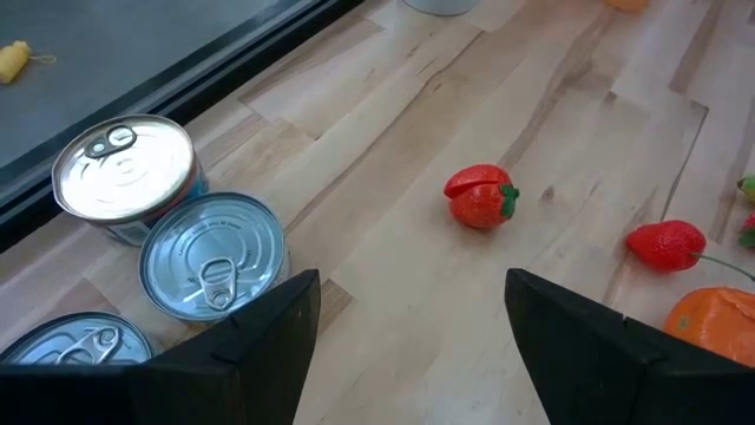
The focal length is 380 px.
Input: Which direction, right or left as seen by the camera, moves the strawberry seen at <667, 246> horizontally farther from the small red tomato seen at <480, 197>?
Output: right
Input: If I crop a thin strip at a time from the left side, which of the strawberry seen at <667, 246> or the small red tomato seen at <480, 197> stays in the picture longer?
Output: the strawberry
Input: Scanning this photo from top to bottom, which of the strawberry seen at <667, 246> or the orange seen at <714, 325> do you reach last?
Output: the orange
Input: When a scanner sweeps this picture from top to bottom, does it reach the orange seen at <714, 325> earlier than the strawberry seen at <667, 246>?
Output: no
